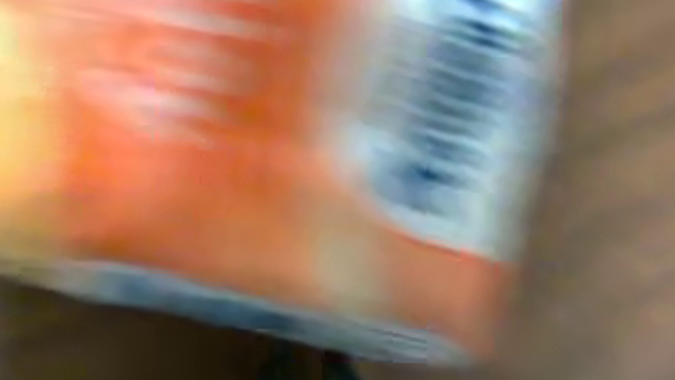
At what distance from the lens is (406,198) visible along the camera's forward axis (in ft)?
0.247

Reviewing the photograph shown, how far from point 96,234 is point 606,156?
0.080m

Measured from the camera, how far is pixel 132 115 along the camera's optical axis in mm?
70

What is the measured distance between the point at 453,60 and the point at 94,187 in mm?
41

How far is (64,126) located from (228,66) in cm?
1.8

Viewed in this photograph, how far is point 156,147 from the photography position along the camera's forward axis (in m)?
0.070

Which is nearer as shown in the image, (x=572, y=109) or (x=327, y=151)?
(x=327, y=151)

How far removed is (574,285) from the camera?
10.9 cm

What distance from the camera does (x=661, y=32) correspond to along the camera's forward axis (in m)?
0.116

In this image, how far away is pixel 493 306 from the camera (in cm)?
10.6

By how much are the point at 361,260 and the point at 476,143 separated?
18 mm

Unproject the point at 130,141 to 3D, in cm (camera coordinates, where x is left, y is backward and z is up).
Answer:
(2.1, -7.0, 0.5)

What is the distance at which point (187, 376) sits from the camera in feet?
0.315

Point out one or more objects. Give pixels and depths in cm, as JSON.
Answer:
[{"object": "packet", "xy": [187, 105], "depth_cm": 7.1}]

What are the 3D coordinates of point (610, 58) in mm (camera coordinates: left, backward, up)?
(-44, -114, 21)

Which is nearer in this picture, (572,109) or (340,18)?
(340,18)

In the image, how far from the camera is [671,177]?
0.375 feet
